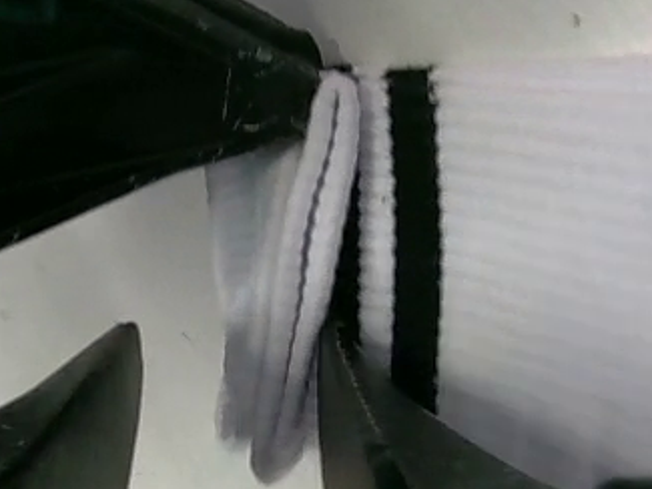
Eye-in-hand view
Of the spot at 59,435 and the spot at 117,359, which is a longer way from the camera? spot at 117,359
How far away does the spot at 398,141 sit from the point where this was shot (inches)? 5.5
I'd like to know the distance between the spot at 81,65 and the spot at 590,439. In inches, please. 3.9
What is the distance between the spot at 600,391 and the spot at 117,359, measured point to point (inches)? 2.9
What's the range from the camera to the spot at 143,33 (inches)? 4.8
